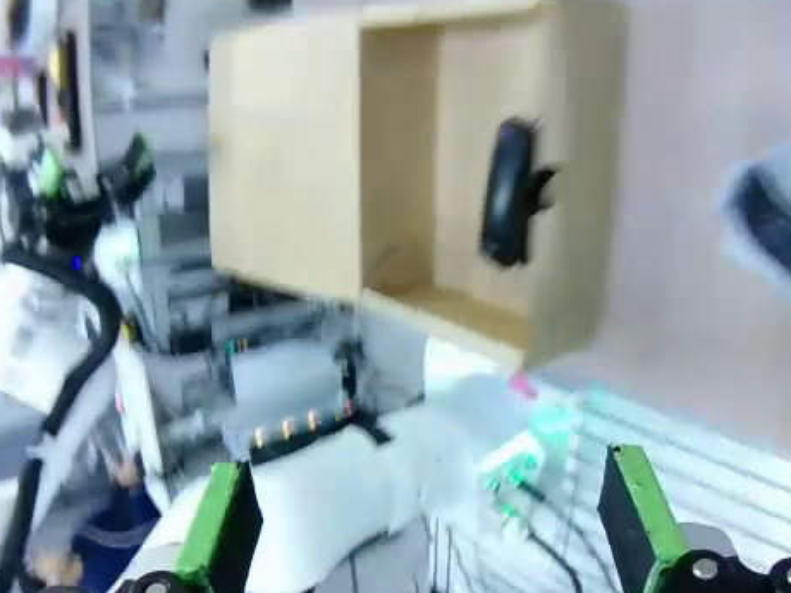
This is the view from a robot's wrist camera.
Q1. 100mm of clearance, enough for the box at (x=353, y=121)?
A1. No.

